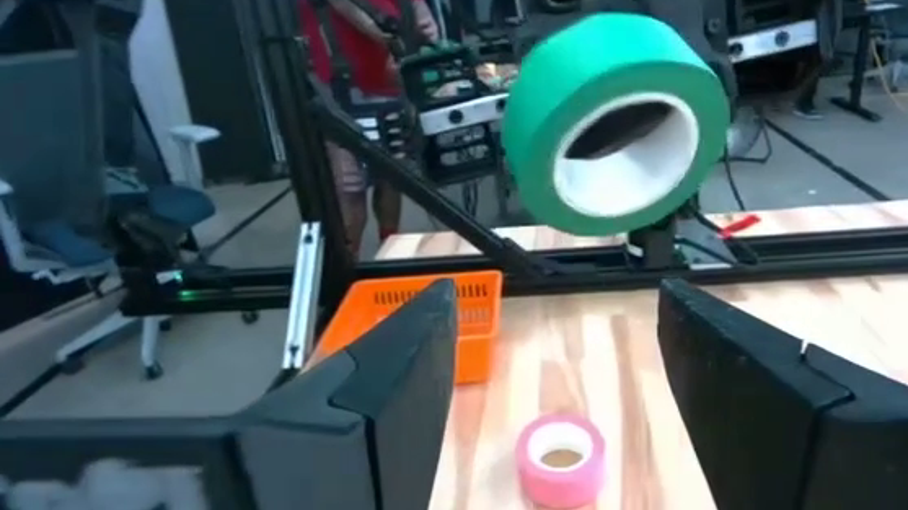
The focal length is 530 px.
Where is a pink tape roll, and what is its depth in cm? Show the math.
Position in the image: (559, 448)
Edge pixels: (517, 461), (603, 461)
Size in the image = 603 - 517 = 86 px
True size ≈ 5.8 cm
Depth = focal length · true size / size in the image = 530 · 5.8 / 86 = 35.7 cm
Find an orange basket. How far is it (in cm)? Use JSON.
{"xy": [379, 295], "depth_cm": 54.7}
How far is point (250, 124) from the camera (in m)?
3.625
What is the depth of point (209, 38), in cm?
342.4
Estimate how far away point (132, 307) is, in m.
0.651
